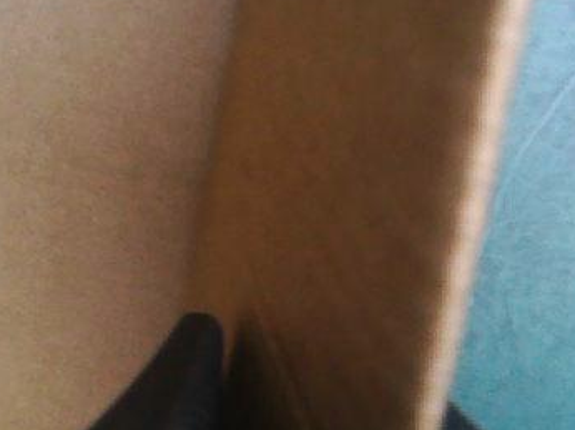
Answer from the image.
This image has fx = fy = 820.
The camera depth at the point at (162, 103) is 0.174 m.
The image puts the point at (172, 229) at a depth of 0.182 m.
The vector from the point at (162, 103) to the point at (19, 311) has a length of 0.058 m.
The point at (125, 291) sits 0.186 m from the camera.
